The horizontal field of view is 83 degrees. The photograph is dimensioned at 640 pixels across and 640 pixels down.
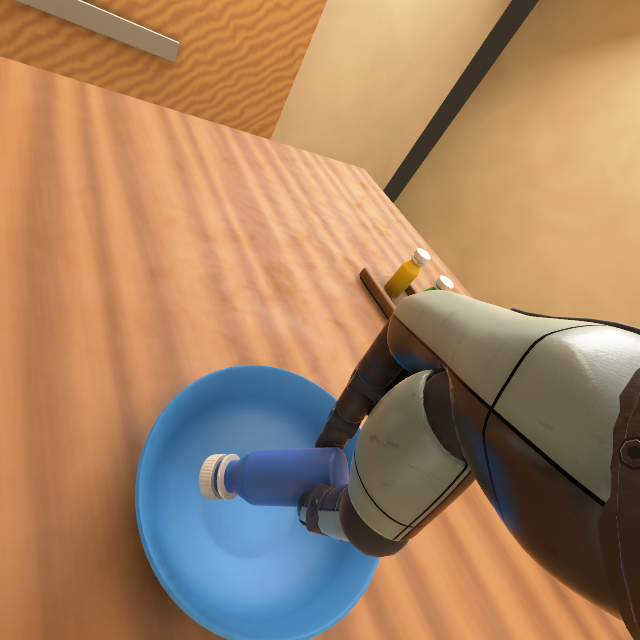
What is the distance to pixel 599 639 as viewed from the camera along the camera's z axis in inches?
12.22

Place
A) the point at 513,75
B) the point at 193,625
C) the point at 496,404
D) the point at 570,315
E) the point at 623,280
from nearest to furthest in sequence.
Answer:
the point at 496,404 < the point at 193,625 < the point at 623,280 < the point at 570,315 < the point at 513,75

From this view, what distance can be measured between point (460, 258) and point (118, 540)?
2560 mm

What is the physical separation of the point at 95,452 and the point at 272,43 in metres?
1.713

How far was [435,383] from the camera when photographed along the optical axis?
8.8 centimetres

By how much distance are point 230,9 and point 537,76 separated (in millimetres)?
1744

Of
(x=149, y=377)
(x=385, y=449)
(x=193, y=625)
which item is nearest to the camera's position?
(x=385, y=449)

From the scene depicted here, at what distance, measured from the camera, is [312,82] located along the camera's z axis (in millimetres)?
1749

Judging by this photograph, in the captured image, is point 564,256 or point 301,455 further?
point 564,256

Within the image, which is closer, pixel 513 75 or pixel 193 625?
pixel 193 625

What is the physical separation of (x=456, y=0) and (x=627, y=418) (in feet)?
7.823

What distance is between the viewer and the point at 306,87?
175.5cm

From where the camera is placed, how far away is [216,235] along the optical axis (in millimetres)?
417

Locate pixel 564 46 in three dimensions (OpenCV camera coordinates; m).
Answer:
(1.315, -1.471, 1.942)

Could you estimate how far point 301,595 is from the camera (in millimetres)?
205

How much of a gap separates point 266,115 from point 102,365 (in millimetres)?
1724

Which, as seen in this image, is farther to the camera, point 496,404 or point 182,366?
point 182,366

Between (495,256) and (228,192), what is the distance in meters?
2.187

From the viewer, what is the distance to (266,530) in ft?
0.763

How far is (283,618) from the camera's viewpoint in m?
0.185

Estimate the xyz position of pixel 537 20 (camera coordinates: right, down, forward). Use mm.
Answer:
(1224, -1686, 2033)

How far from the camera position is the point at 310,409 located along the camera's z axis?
273mm

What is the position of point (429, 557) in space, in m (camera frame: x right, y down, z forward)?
(0.086, 0.186, 0.283)
